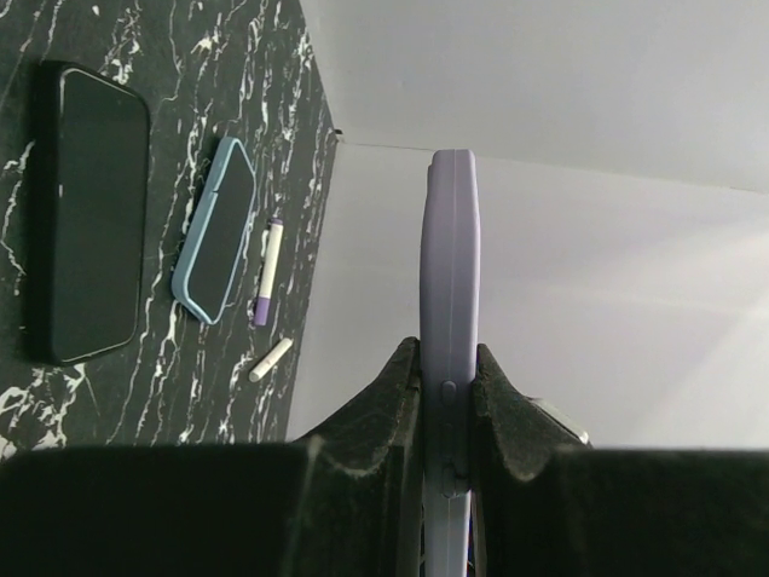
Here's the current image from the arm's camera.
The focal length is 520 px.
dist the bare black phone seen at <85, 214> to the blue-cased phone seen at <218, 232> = 16.5cm
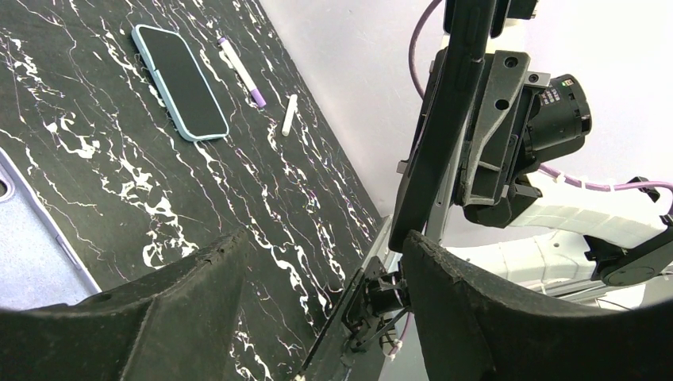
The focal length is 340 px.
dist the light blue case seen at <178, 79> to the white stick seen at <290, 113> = 24.0cm
